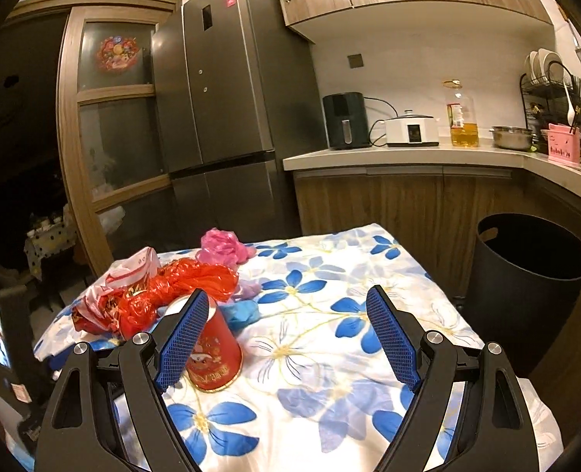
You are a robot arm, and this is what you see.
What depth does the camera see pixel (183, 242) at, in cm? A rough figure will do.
139 cm
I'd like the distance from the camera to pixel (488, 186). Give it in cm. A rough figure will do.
60 cm
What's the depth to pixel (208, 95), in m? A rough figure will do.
0.85 m
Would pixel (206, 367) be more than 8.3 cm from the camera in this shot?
Yes
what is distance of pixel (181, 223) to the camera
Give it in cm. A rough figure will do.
131 cm
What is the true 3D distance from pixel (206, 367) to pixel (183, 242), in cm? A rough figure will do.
136 cm
